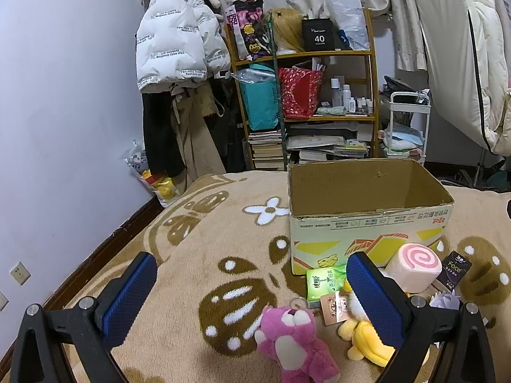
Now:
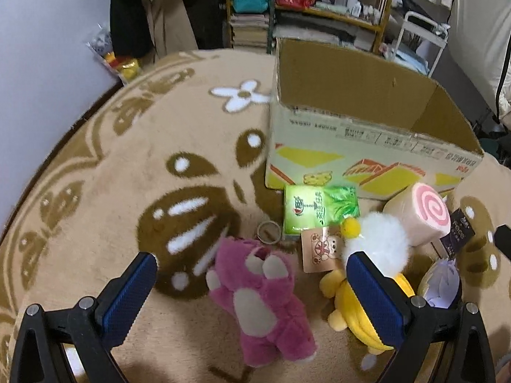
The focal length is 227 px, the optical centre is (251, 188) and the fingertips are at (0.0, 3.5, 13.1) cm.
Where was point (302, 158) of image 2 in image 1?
[314, 249]
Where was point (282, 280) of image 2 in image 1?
[307, 324]
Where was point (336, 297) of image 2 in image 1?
[352, 337]
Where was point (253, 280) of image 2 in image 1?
[288, 329]
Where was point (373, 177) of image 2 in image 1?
[367, 250]
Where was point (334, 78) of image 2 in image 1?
[332, 186]
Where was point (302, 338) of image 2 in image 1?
[326, 364]
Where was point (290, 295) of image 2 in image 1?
[314, 335]
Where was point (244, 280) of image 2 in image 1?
[281, 331]
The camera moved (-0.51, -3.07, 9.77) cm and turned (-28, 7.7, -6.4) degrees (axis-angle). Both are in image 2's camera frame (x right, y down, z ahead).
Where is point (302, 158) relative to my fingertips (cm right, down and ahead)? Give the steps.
Same point in image 1: (314, 249)
Lens distortion: too large to triangulate
Estimated depth: about 19.2 cm
Right of the camera = (x - centre x) * depth / focal length = (302 - 251) * 19.2 / 227 = 4.3 cm
Down from the camera = (y - centre y) * depth / focal length = (158 - 188) * 19.2 / 227 = -2.5 cm
Offset = (right, down, depth) - fingertips = (4.3, -2.5, 19.2) - (0.0, 3.5, 13.1) = (4.3, -6.0, 6.1) cm
Between the fingers? no
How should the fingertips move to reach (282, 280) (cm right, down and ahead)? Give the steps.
Same point in image 1: (307, 324)
Lens distortion: too large to triangulate
Estimated depth: about 15.0 cm
Right of the camera: about 2.2 cm
Down from the camera: about 6.5 cm
Offset = (right, down, depth) - fingertips = (2.2, 6.5, 15.0) - (0.0, 3.5, 13.1) = (2.2, 3.0, 1.9) cm
Between the fingers? no
